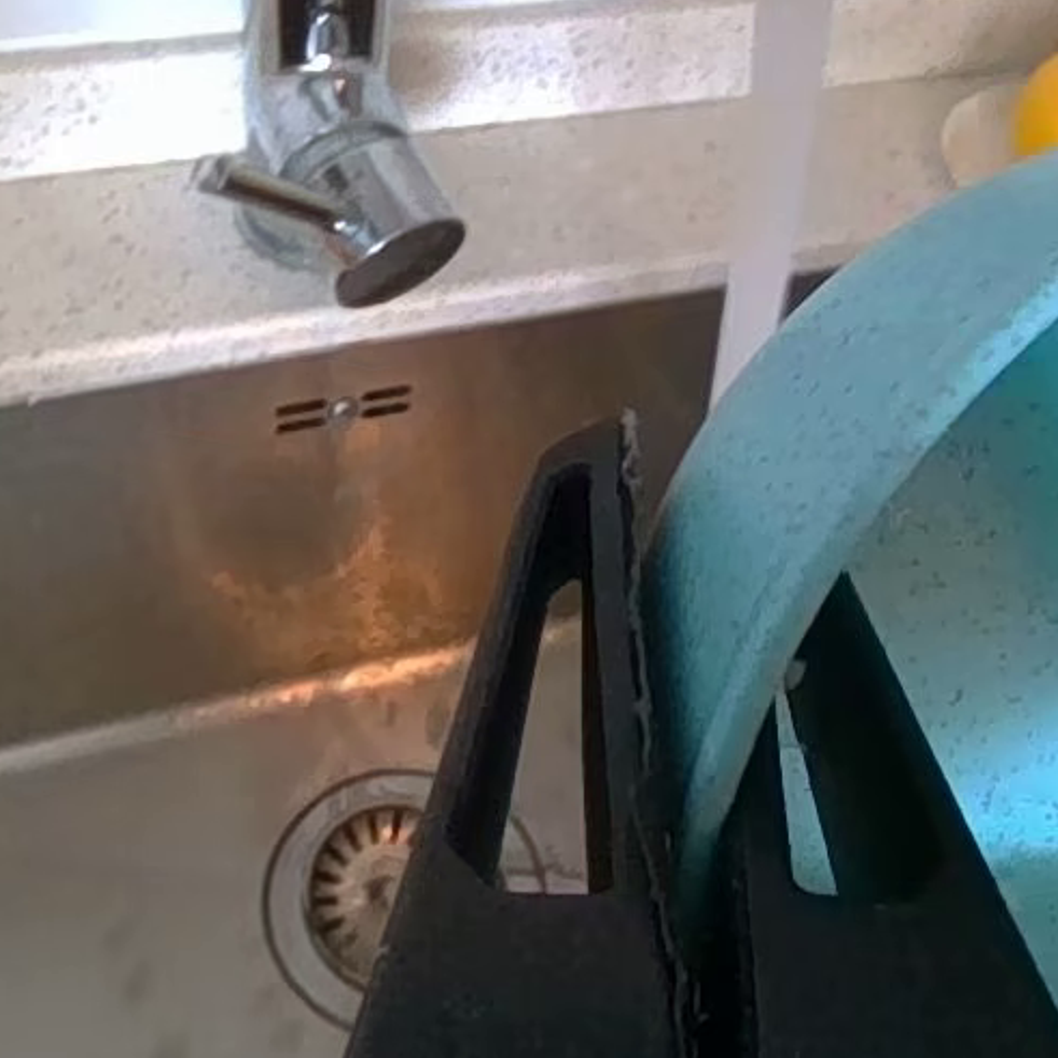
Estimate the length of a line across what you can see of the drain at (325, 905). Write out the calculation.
Actual size ≈ 9.4 cm
Edges: (298, 993), (366, 775)
Size in pixels = √((366 − 298)² + (993 − 775)²) = 228 px
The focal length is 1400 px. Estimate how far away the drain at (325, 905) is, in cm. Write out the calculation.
Depth = focal length × actual size ÷ size in pixels = 1400 × 9.4 ÷ 228 = 57.7 cm
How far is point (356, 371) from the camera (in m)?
0.487
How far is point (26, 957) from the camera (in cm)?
54.0
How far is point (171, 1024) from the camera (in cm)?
53.2
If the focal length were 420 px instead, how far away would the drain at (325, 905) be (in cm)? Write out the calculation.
Depth = focal length × actual size ÷ size in pixels = 420 × 9.4 ÷ 228 = 17.3 cm
